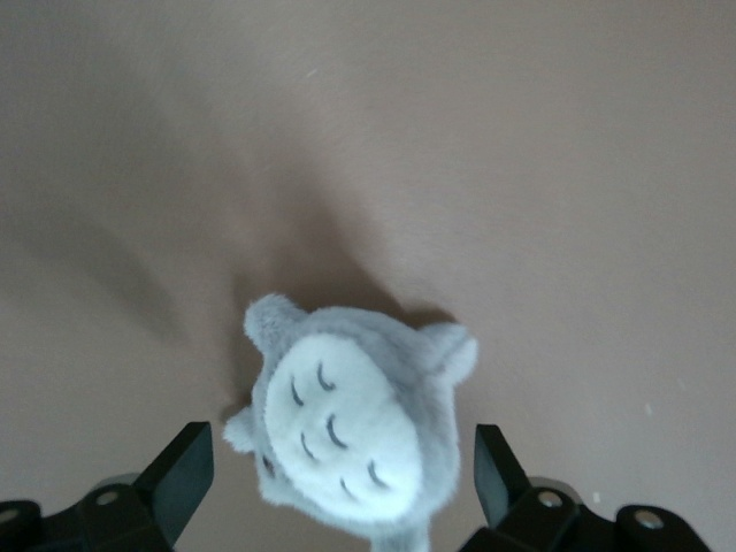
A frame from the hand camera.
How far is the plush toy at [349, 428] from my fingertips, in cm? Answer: 1.3 cm.
